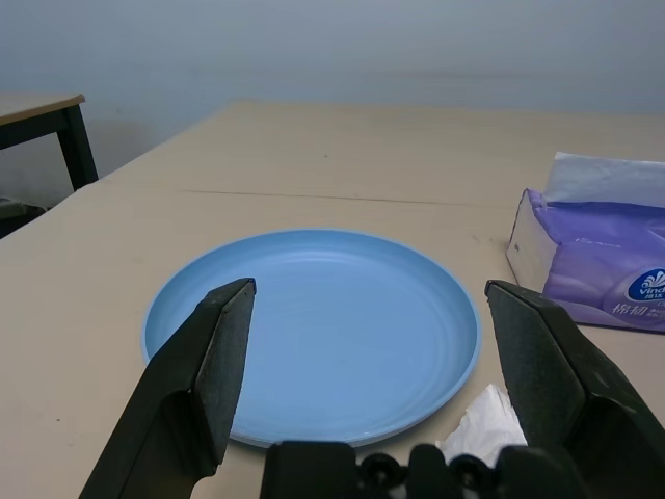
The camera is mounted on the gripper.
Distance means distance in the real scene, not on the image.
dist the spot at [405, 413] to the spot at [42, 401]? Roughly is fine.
About 18 cm
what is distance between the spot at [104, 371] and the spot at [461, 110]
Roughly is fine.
About 89 cm
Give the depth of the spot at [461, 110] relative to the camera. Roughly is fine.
About 91 cm
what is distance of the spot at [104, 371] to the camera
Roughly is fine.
About 22 cm
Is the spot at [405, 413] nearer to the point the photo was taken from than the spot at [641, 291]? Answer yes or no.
Yes
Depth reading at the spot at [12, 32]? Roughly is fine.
About 129 cm
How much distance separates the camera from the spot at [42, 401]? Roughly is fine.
About 20 cm
